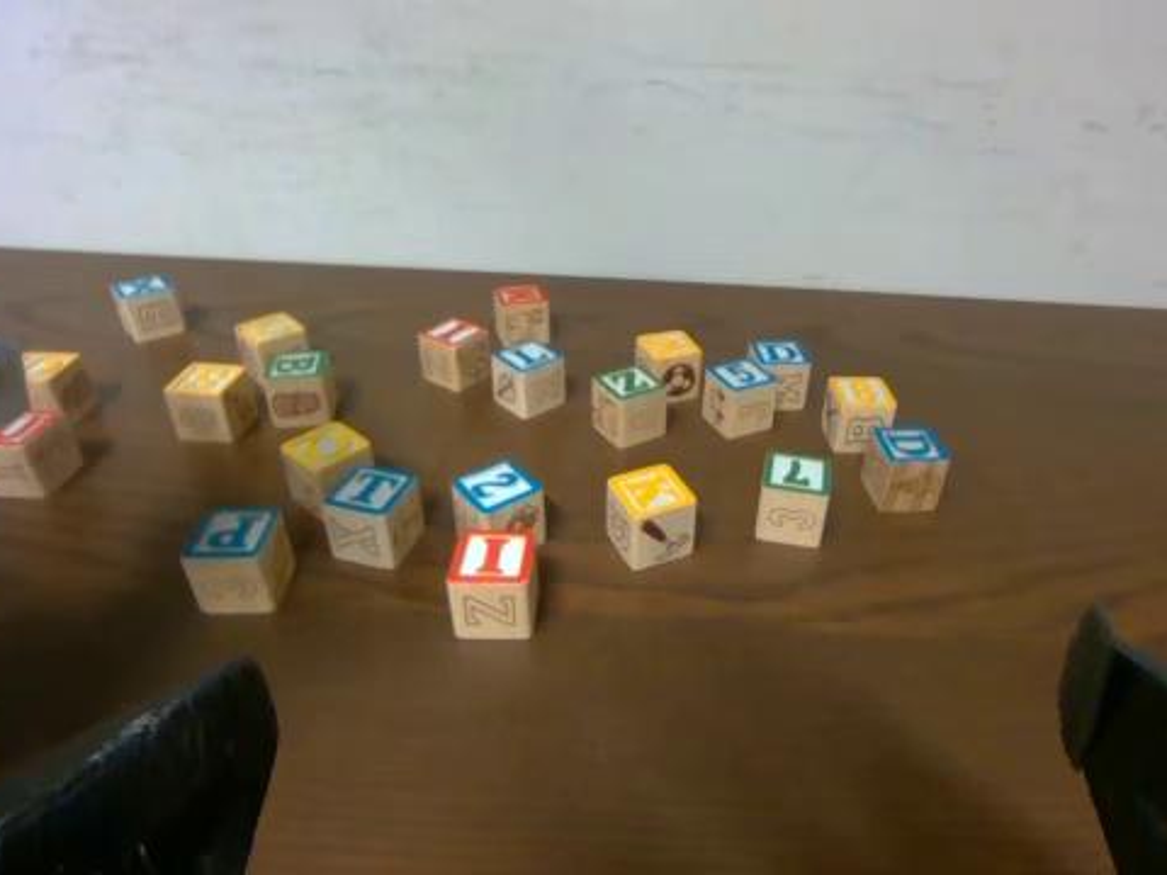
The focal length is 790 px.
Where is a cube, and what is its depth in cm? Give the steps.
Position in the image: (237, 557)
Opposite edges: (238, 509), (238, 613)
Size in pixels = 613 - 509 = 104 px
Actual size ~ 4.1 cm
Depth = focal length * actual size / size in pixels = 790 * 4.1 / 104 = 31.1 cm
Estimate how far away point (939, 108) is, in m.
0.54
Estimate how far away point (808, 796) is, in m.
0.26
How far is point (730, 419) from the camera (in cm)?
42.5
